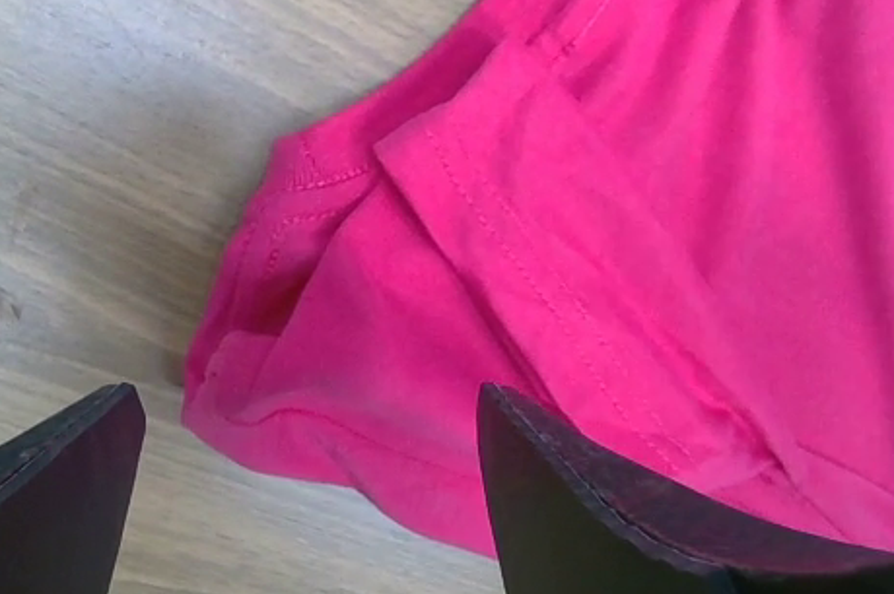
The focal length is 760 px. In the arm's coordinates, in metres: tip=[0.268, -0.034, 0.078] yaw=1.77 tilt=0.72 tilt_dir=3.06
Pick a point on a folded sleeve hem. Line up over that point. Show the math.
Folded sleeve hem: at (488, 212)
Going straight down, the gripper lands at: (264, 334)
Gap right in the picture ≈ 0.062 m
Gap up in the picture ≈ 0.031 m
Picture right, in the arm's axes = (cos(yaw), sin(yaw)) = (cos(1.77), sin(1.77)) = (-0.198, 0.980)
Picture up, in the arm's axes = (-sin(yaw), cos(yaw)) = (-0.980, -0.198)
Move = gap right × picture right + gap up × picture up = 0.062 × (-0.198, 0.980) + 0.031 × (-0.980, -0.198) = (-0.043, 0.055) m
New position = tip + move = (0.268, -0.034) + (-0.043, 0.055) = (0.225, 0.021) m
Length of the move = √((-0.043)² + 0.055²) = 0.070 m
Lined up before moving (within 0.02 m)? 0.070 ≥ 0.02, so no
